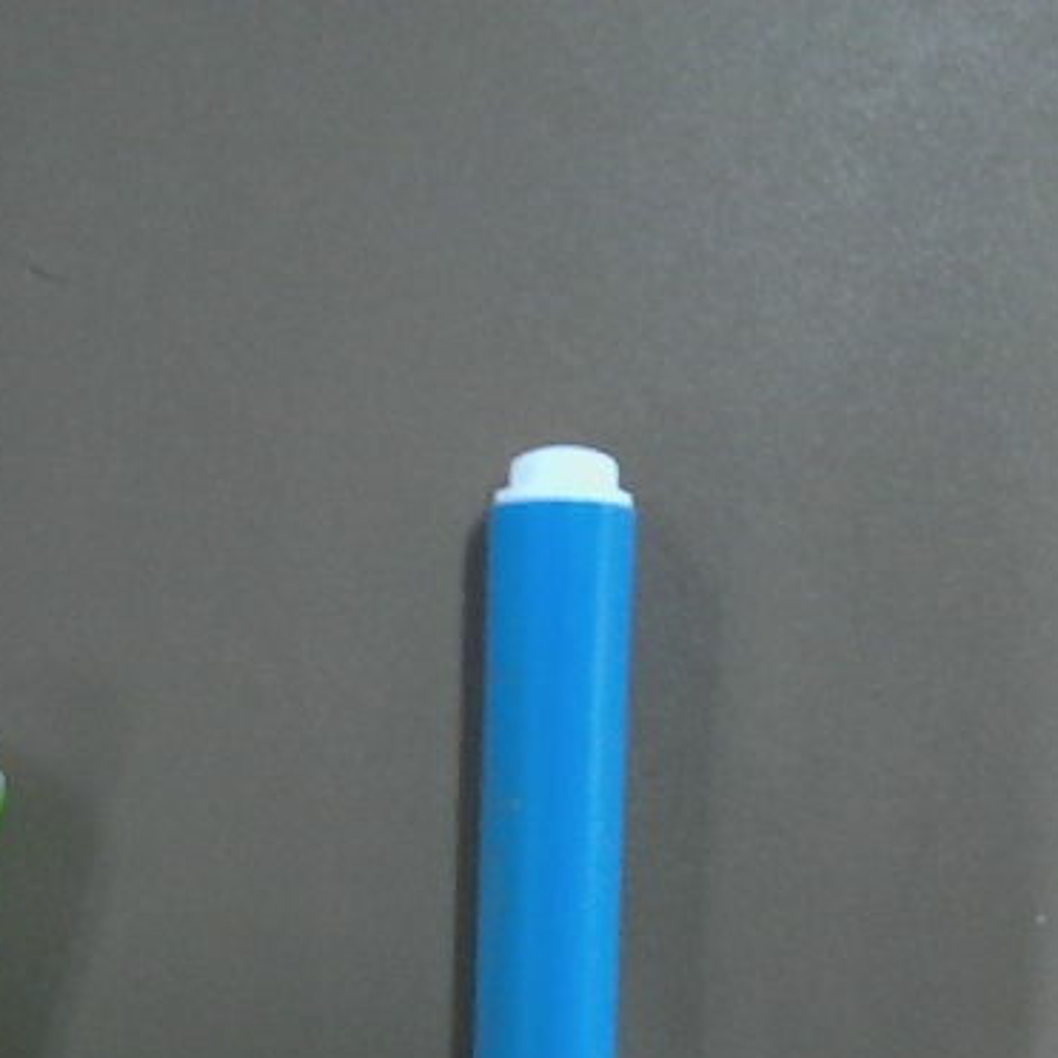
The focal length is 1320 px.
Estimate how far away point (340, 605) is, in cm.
14.7
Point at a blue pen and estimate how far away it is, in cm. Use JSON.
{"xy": [560, 529], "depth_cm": 13.5}
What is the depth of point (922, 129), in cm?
14.7
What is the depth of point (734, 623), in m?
0.149
